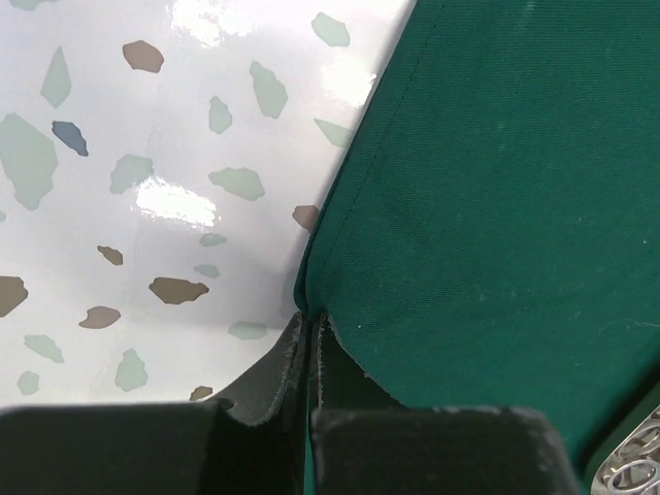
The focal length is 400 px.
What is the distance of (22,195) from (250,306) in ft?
0.255

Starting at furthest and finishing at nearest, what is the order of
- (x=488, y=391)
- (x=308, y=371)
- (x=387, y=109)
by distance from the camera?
(x=488, y=391)
(x=387, y=109)
(x=308, y=371)

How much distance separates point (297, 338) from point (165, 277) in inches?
2.18

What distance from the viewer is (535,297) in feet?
0.526

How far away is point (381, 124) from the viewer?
12.5cm

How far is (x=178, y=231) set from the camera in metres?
0.131

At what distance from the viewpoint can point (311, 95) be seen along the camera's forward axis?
0.390 feet

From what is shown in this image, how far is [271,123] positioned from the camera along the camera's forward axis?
4.75 inches

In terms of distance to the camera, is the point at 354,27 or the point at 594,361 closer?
the point at 354,27

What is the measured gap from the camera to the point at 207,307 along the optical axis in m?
0.144

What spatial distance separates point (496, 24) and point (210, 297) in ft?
0.415

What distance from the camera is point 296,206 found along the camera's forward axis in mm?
133

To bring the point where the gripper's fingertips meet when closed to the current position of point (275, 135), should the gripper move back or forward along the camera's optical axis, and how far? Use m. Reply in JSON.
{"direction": "back", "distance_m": 0.026}

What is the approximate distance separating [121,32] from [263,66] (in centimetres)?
3.8

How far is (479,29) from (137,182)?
0.112 meters

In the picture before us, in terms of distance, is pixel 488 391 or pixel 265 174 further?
pixel 488 391

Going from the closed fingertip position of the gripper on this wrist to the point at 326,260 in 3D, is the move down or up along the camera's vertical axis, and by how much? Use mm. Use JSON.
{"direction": "up", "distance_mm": 21}

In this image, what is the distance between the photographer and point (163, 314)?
0.468 feet

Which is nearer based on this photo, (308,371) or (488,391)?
(308,371)

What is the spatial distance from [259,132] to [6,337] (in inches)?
4.48

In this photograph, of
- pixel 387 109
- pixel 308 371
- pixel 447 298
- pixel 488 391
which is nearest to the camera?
pixel 308 371

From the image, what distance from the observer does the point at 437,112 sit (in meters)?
0.126

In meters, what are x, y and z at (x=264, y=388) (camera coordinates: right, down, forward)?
(-0.014, 0.028, 0.080)

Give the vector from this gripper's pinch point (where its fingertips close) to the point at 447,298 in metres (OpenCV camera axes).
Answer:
(0.051, -0.006, 0.007)

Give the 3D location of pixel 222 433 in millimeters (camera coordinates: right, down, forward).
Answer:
(-10, 16, 36)

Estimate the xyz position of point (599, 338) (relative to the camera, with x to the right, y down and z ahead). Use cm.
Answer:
(11.6, 3.9, 17.5)

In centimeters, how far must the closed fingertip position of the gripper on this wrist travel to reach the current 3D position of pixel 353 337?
2.0
